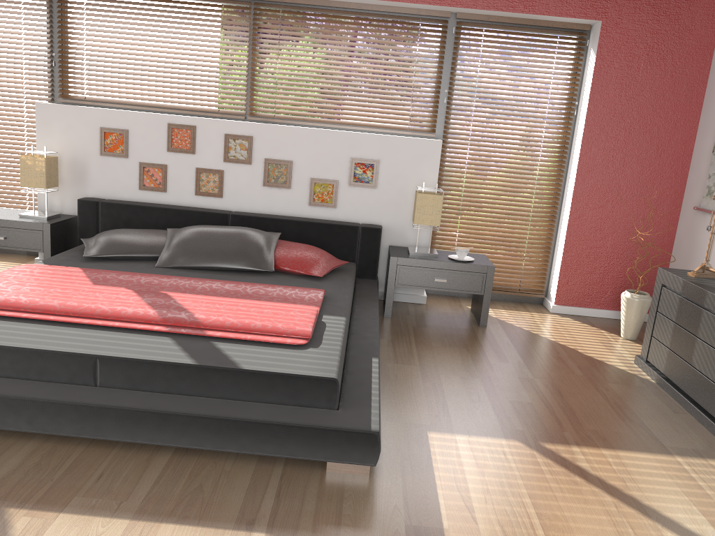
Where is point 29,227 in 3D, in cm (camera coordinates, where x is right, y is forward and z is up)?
(-219, 414, 27)

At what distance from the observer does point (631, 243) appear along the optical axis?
4.59 m

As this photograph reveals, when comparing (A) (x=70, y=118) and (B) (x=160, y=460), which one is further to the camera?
(A) (x=70, y=118)

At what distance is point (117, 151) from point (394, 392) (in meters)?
2.79

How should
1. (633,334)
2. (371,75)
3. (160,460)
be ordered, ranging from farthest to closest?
(371,75) > (633,334) > (160,460)

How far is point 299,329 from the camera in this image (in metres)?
2.71

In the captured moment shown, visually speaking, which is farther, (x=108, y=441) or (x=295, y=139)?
(x=295, y=139)

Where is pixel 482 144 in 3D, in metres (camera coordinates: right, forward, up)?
(0.93, 4.64, 0.92)

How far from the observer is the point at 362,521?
2002mm

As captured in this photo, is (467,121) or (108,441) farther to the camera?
(467,121)

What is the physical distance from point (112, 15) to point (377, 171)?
7.38ft

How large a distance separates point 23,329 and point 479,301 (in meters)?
2.82

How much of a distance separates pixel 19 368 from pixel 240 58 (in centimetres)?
295

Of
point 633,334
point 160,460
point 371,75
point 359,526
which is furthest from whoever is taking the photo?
point 371,75

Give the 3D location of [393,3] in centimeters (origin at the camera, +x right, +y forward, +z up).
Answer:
(25, 434, 185)

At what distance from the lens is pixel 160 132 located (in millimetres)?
4414

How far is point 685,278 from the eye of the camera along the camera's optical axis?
3.35 m

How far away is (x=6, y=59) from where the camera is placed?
15.3 feet

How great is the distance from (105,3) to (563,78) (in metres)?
3.40

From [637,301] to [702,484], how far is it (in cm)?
185

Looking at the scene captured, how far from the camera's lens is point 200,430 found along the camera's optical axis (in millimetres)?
2218

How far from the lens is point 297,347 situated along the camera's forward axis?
2621 mm

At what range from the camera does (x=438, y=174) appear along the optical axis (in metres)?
4.69
